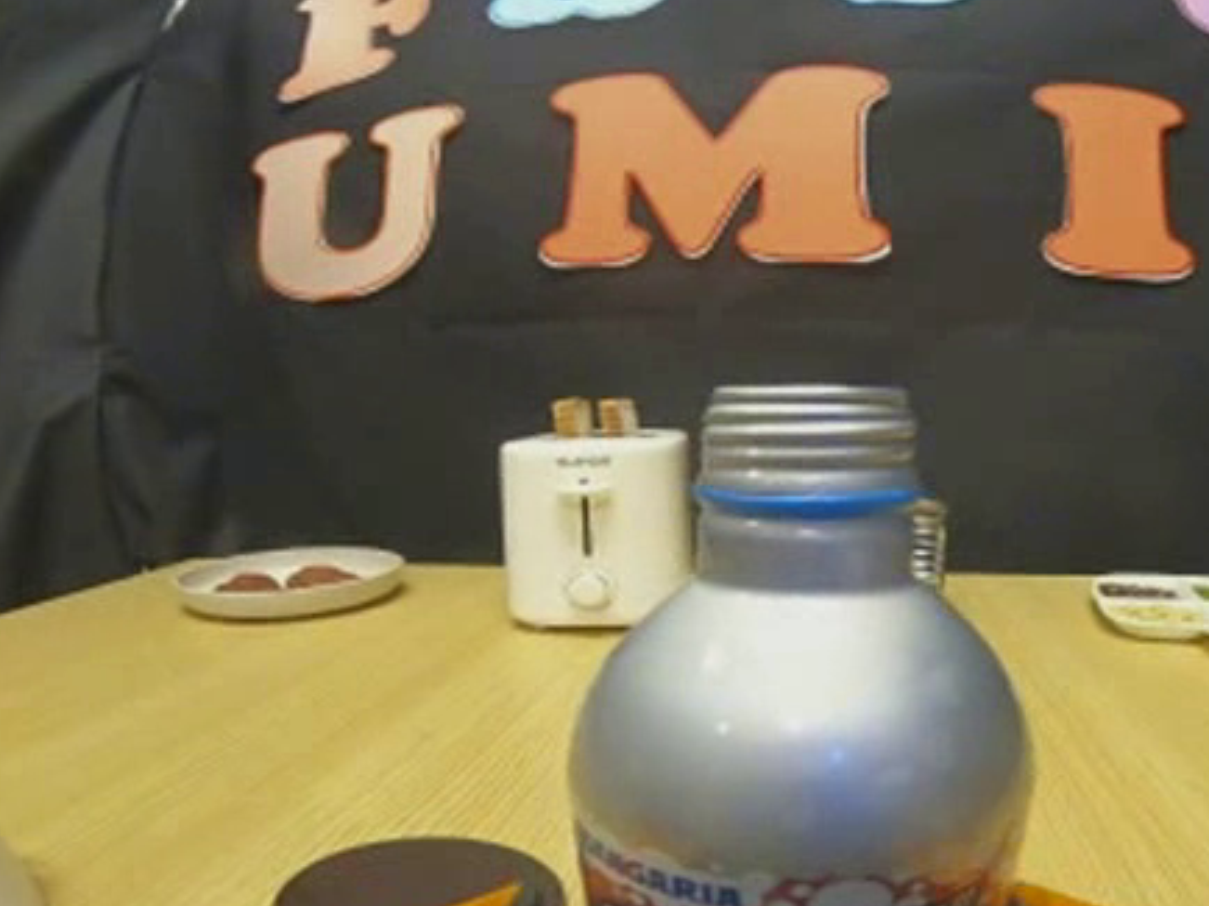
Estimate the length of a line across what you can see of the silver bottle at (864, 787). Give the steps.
True size ≈ 6.1 cm
Edge pixels: (569, 787), (1029, 787)
Apparent size = 1029 - 569 = 460 px
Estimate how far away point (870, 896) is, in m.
0.104
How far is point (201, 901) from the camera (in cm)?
24.6
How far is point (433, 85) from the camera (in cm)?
84.7
